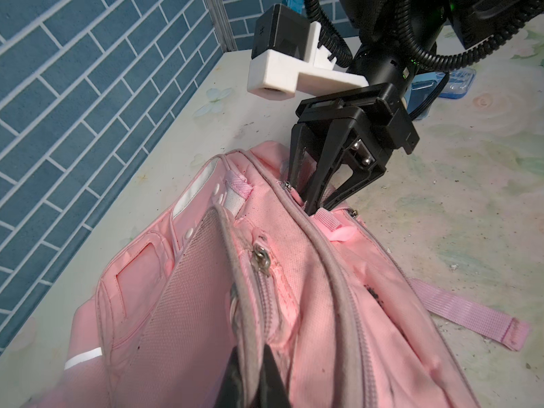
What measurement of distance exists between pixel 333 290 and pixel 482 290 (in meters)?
0.235

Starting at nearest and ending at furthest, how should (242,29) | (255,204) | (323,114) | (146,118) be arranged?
(255,204) < (323,114) < (146,118) < (242,29)

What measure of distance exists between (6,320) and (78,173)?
0.280m

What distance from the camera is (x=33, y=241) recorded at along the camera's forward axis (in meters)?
0.378

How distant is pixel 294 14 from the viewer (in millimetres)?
167

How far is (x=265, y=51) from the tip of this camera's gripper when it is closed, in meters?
0.166

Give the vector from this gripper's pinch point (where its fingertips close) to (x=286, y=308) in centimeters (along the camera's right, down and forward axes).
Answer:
(1.7, -1.0, 2.1)

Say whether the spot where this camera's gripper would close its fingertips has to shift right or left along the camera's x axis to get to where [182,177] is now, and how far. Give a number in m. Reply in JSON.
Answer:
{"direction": "left", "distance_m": 0.177}

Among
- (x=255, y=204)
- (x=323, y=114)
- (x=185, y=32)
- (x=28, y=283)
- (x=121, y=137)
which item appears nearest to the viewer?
(x=255, y=204)

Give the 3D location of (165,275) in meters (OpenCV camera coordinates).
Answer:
(-0.142, 0.089, 0.282)

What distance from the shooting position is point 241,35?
0.720m

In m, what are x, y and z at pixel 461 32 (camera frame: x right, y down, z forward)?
(0.144, -0.122, 0.203)

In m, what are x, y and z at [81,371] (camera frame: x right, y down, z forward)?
(-0.234, 0.190, 0.242)

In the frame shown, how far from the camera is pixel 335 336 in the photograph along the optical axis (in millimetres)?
99

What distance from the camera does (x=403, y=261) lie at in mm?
284

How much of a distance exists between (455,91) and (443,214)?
0.681 ft

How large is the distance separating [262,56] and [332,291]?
0.475 feet

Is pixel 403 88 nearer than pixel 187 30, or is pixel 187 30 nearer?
pixel 403 88

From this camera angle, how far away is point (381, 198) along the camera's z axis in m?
0.335

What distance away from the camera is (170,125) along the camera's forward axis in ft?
2.007

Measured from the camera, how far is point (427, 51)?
0.201 m

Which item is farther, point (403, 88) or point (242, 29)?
point (242, 29)

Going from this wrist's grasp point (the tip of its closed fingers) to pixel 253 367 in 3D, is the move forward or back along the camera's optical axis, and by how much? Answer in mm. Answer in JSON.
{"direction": "back", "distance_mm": 21}

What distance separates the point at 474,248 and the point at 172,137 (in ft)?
1.886

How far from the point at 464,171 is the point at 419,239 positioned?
0.378 feet

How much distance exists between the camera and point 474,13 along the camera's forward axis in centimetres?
18.7

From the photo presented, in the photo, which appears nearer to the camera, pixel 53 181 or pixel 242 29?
pixel 53 181
